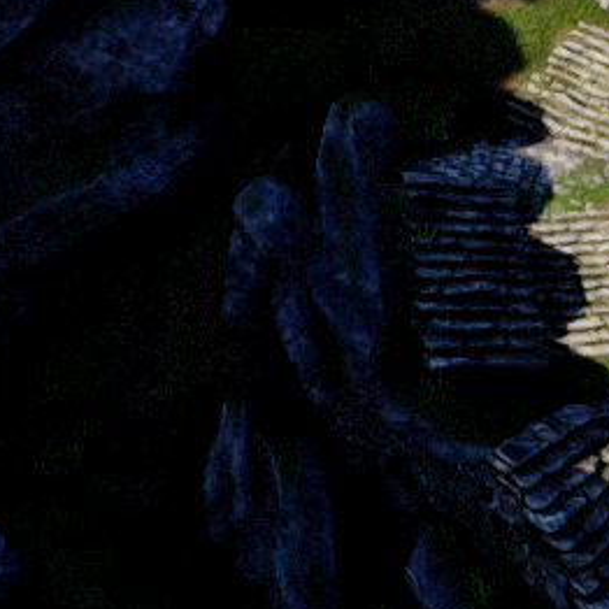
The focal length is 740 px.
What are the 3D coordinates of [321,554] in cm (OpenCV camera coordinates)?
(41, 429, 1299)

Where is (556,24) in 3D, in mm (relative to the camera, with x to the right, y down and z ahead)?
(6287, -6907, 17414)

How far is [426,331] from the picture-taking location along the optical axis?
12724mm

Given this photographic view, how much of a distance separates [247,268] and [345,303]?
1792 millimetres

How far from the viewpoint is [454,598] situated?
11290 mm

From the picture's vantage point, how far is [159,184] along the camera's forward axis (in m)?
14.5

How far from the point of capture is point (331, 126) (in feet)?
45.0

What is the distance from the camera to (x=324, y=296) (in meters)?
12.8

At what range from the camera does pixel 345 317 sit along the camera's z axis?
12.6 metres

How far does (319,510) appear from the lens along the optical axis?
13.1m

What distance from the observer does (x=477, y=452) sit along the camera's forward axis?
11.0m

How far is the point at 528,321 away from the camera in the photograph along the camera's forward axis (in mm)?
12813

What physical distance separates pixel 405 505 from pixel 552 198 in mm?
6437

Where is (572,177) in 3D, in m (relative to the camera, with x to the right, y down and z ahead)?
(5.52, -2.58, 14.37)
